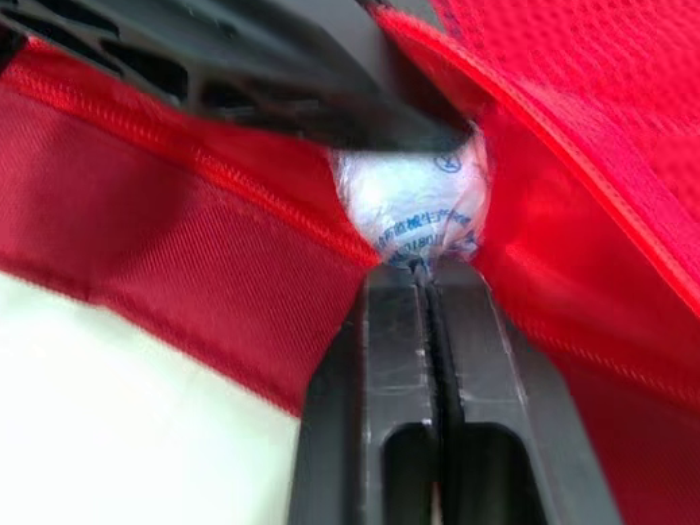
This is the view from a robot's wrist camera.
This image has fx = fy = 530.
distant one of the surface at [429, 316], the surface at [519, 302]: surface at [519, 302]
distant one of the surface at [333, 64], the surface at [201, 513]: surface at [201, 513]
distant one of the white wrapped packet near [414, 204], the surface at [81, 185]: surface at [81, 185]
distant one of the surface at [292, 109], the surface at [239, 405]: surface at [239, 405]
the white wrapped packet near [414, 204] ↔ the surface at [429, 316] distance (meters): 0.023
